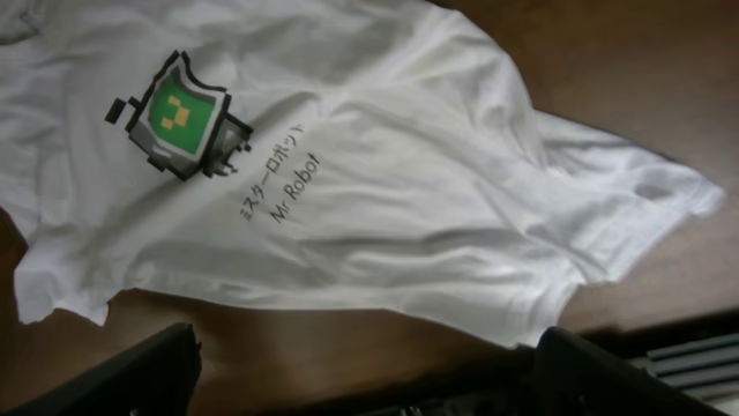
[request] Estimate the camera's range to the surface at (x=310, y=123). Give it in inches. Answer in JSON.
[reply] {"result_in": 13.2}
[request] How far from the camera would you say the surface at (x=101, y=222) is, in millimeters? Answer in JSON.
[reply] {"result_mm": 402}
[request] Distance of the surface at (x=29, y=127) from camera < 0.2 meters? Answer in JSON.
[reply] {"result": false}
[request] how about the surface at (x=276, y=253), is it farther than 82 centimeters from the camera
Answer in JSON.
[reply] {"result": false}
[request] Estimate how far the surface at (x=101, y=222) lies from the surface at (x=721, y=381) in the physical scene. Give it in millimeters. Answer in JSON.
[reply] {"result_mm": 634}
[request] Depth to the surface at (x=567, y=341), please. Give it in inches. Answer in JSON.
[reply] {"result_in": 3.2}
